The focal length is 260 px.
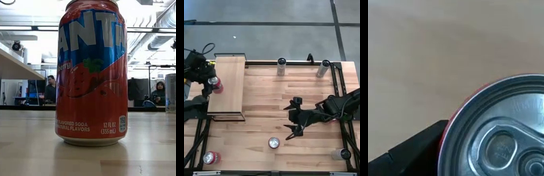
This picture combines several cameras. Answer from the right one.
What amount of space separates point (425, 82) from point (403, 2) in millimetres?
78

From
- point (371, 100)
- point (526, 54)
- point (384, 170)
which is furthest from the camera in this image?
point (371, 100)

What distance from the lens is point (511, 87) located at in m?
0.082

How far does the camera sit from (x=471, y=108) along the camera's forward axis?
83 millimetres

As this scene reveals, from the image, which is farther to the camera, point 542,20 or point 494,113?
point 542,20

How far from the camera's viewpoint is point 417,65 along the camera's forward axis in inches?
9.07

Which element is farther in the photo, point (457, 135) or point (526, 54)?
point (526, 54)

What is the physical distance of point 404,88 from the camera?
0.754ft

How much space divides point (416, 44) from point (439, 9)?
0.038 metres

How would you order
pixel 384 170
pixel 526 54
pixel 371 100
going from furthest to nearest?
pixel 371 100, pixel 526 54, pixel 384 170

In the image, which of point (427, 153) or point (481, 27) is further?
point (481, 27)

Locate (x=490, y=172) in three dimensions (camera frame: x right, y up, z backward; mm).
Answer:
(10, -25, -75)

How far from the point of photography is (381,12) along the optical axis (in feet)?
0.809

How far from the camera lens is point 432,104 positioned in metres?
0.222

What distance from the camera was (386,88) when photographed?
0.767 ft

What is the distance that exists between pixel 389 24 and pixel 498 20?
0.319 feet

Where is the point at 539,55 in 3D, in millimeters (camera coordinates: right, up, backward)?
(70, 28, -206)

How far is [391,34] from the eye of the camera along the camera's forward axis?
24.1cm

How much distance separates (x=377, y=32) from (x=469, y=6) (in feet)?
0.281

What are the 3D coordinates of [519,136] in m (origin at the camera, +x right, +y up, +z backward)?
(0.020, -0.015, -0.077)

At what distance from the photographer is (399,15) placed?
0.795ft

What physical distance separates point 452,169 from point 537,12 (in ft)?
0.576
